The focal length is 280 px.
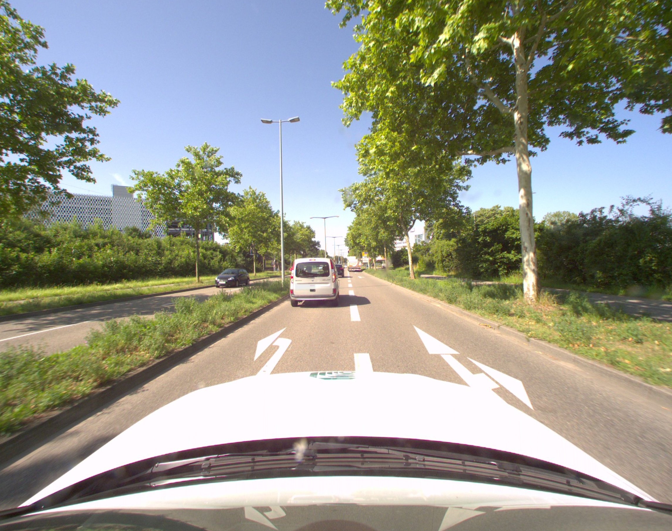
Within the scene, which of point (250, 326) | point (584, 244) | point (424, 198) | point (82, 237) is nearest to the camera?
point (250, 326)

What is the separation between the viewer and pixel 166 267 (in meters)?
36.9

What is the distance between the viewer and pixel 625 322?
618 cm

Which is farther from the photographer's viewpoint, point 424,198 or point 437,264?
point 437,264

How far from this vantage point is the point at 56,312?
10174 millimetres

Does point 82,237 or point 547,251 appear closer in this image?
point 547,251

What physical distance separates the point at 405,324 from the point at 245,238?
33314 millimetres

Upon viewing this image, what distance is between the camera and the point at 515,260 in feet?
71.5

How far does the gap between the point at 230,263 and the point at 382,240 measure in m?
35.0

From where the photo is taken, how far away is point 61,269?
23.2 m

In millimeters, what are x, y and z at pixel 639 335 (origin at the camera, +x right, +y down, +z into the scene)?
(5438, 1239, 5252)

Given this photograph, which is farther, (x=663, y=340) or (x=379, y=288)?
(x=379, y=288)

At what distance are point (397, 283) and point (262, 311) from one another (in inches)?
465

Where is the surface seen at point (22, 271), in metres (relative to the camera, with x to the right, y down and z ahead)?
(-22.03, 0.43, 19.33)

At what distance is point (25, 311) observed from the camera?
9467 mm

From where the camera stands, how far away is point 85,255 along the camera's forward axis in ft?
82.8

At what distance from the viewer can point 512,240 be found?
71.4 feet

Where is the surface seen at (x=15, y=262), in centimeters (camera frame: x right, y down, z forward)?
(-2373, -22, 2037)

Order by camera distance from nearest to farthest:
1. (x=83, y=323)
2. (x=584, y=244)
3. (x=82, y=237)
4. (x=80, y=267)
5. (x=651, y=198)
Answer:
(x=83, y=323) < (x=651, y=198) < (x=584, y=244) < (x=80, y=267) < (x=82, y=237)

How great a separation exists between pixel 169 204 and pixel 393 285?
18.2m

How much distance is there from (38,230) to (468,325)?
38.2 metres

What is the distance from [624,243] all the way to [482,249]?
1128 centimetres

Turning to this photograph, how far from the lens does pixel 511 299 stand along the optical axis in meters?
8.87
